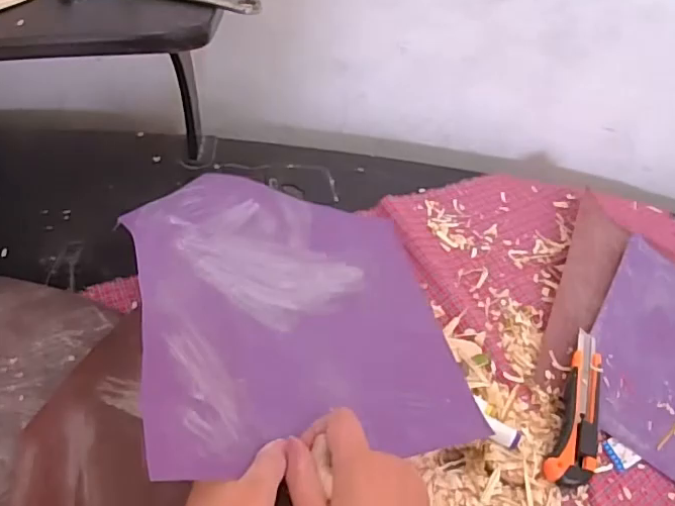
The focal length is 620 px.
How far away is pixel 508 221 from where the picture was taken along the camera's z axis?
0.65 m

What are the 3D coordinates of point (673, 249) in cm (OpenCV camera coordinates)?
(40.1, -1.9, 67.0)

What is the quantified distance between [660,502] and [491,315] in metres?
0.23

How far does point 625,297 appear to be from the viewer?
591mm

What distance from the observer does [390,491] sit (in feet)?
1.09

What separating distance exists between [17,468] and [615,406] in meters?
0.48

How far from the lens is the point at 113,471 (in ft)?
1.24

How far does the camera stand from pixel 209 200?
419 millimetres

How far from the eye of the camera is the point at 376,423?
416mm

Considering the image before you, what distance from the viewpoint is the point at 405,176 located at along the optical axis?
26.48 inches

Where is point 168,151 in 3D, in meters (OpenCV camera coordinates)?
(-0.174, -0.110, 0.627)

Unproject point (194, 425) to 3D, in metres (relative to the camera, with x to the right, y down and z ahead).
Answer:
(-0.077, 0.092, 0.319)

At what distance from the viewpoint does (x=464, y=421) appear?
0.45 meters

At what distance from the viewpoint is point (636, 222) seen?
0.68 meters
